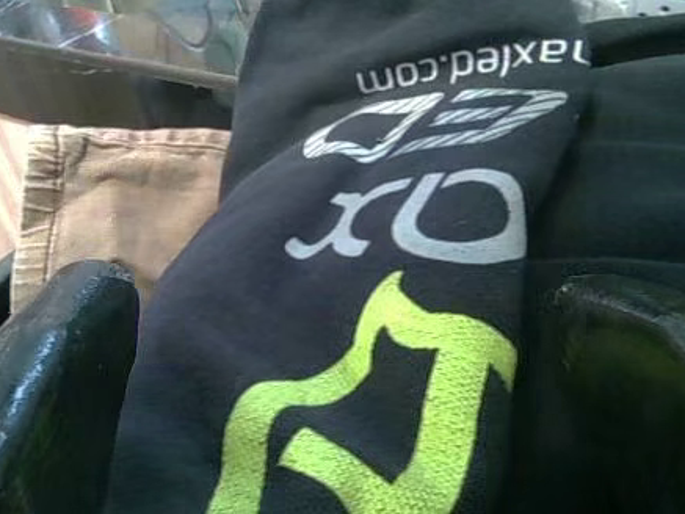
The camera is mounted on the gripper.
Question: Of the point at (444, 72) and the point at (583, 322), which is a longer way from the camera?
Answer: I think the point at (444, 72).

Question: Of the point at (383, 503) and the point at (340, 228), which is a longer way from the camera?
Answer: I think the point at (340, 228).

Question: How far off is the point at (248, 235) from whoever took this picture? Roughly is fine.
Answer: Approximately 14 cm.

Question: Say the depth of the point at (486, 196). Roughly is fine.
Answer: 13 cm from the camera.

Question: Tell me the distance from the viewpoint to the point at (345, 160). Roughly is fine.
Answer: The camera is 15 cm from the point at (345, 160).

